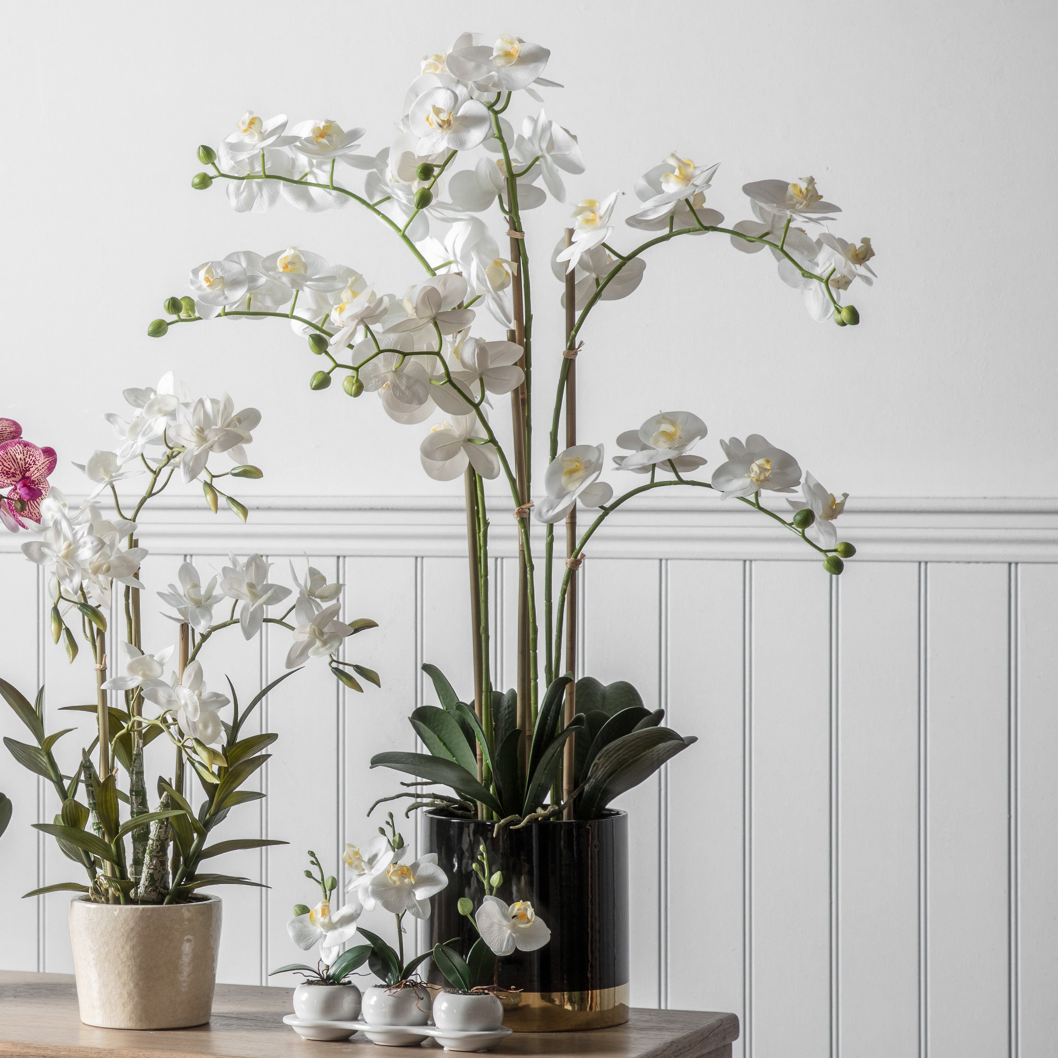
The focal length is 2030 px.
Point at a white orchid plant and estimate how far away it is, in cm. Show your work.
Position in the image: (492, 356)
Edge pixels: (423, 59), (630, 784)
Apparent size = √((630 - 423)² + (784 - 59)²) = 754 px
True size ≈ 73.2 cm
Depth = focal length · true size / apparent size = 2030 · 73.2 / 754 = 197.1 cm
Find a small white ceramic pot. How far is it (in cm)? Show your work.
Position in the image: (468, 1011)
Edge pixels: (434, 1009), (503, 1015)
Apparent size = √((503 - 434)² + (1015 - 1009)²) = 69 px
True size ≈ 6.6 cm
Depth = focal length · true size / apparent size = 2030 · 6.6 / 69 = 194.2 cm
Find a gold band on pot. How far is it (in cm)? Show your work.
Position in the image: (565, 1009)
Edge pixels: (504, 1013), (627, 1006)
Apparent size = √((627 - 504)² + (1013 - 1006)²) = 123 px
True size ≈ 12.2 cm
Depth = focal length · true size / apparent size = 2030 · 12.2 / 123 = 201.3 cm
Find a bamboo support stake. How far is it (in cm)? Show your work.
Position in the image: (572, 545)
Edge pixels: (568, 227), (568, 816)
Apparent size = 816 - 227 = 589 px
True size ≈ 59.1 cm
Depth = focal length · true size / apparent size = 2030 · 59.1 / 589 = 203.7 cm
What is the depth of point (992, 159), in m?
2.491
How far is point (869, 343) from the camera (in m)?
2.529
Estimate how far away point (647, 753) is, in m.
2.039
